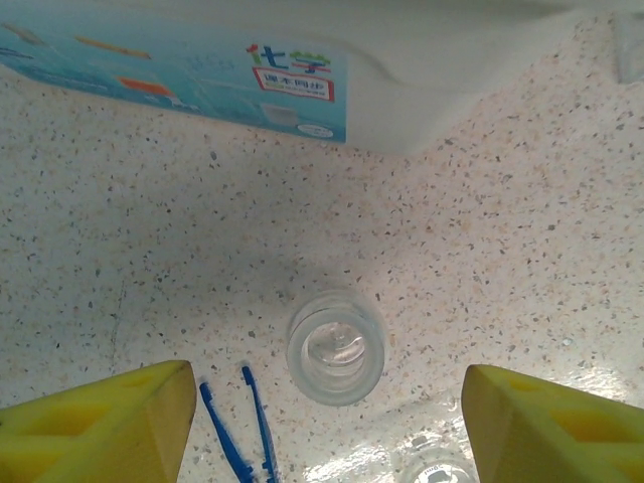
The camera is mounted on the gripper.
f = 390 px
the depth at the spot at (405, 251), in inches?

Roughly 8.6in.

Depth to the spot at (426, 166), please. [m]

Roughly 0.223m.

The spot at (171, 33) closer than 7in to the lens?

Yes.

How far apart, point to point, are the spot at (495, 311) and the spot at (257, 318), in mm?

Roughly 131mm.

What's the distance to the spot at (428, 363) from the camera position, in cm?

Roughly 21.2cm.

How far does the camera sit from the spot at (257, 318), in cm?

Roughly 21.8cm.

